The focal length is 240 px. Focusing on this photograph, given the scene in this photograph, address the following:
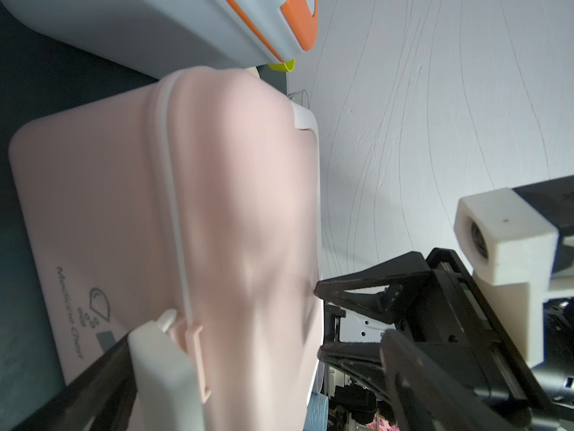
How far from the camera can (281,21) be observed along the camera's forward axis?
0.148m

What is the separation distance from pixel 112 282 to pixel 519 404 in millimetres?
202

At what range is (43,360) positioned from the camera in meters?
0.141

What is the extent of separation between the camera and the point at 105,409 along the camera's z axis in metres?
0.071

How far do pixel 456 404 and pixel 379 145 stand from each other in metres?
0.629

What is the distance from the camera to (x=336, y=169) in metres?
0.673

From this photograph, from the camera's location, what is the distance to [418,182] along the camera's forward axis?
622mm

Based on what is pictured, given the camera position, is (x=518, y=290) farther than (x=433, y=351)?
No

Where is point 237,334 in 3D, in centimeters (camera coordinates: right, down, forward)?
(-2.1, 4.7, 10.1)

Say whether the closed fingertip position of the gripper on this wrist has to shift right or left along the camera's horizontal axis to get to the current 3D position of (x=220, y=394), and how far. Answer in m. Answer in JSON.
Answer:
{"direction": "left", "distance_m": 0.020}

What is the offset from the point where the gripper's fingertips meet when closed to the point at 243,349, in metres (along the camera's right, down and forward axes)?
(-0.009, 0.005, 0.007)

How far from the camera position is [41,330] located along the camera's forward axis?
140mm

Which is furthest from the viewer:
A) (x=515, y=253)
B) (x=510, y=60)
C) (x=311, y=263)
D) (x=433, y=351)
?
(x=510, y=60)

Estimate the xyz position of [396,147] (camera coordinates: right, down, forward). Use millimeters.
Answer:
(264, -158, 620)

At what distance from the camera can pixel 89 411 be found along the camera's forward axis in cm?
6.2

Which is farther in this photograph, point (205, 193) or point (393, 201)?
point (393, 201)

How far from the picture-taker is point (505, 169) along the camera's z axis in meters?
0.570

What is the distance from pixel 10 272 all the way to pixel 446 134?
0.724 metres

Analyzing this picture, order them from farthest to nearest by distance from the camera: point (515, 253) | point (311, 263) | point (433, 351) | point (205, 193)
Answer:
point (311, 263) > point (433, 351) > point (515, 253) > point (205, 193)

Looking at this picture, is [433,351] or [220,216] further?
[433,351]

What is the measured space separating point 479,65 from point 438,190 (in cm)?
25.3

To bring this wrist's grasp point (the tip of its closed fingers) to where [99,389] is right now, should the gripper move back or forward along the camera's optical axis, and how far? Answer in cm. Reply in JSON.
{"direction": "back", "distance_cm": 3.0}

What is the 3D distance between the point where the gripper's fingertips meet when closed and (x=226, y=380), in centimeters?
2.7

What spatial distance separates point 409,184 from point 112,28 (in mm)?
640

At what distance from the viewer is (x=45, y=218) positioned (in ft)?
0.390

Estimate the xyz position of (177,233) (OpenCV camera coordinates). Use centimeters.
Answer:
(-4.4, 0.7, 9.1)

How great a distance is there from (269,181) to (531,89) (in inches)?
27.16
